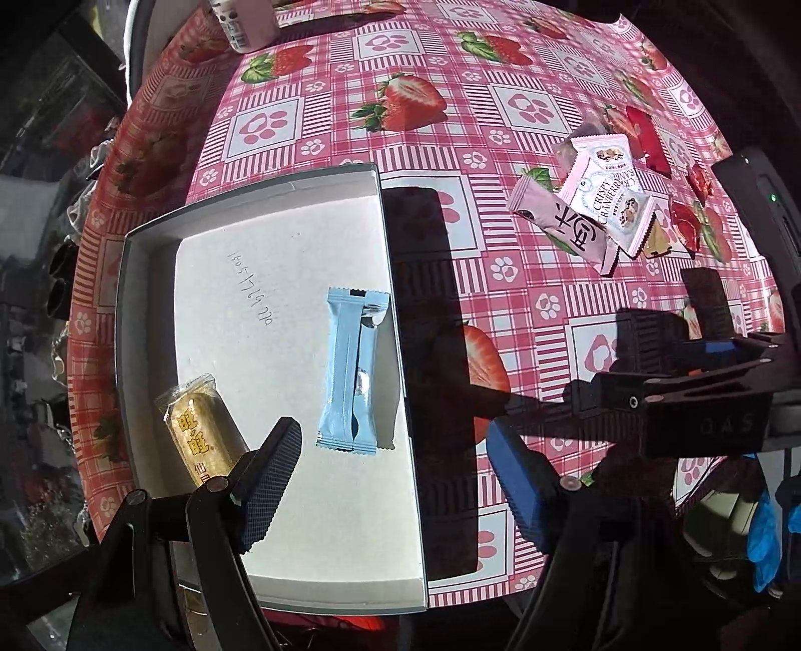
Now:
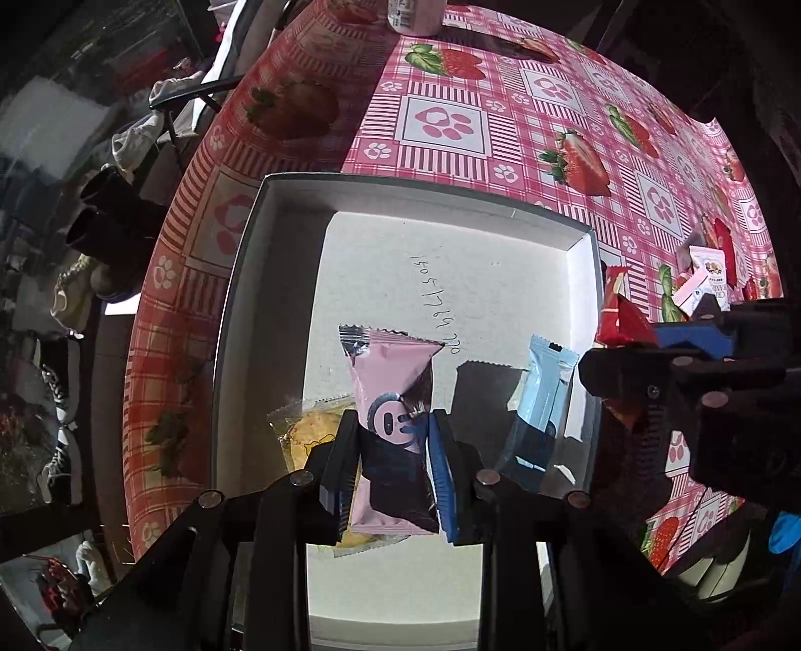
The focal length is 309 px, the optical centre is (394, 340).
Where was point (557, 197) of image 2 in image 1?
[369, 146]
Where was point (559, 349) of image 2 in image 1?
[363, 294]
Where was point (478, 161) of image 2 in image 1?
[287, 148]
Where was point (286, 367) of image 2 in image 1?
[166, 366]
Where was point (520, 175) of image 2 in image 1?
[327, 142]
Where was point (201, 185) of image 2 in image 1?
[94, 255]
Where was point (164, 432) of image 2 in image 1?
[106, 430]
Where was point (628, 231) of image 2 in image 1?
[473, 147]
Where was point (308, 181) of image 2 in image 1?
[149, 228]
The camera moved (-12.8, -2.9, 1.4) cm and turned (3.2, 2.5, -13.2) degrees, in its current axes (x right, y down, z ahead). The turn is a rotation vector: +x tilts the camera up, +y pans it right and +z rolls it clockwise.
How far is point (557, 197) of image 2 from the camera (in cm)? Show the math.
Same point in image 1: (369, 146)
Lens distortion: too large to triangulate
Estimated depth: about 20.9 cm
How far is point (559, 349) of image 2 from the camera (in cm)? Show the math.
Same point in image 1: (363, 294)
Lens distortion: too large to triangulate
Estimated depth: about 17.8 cm
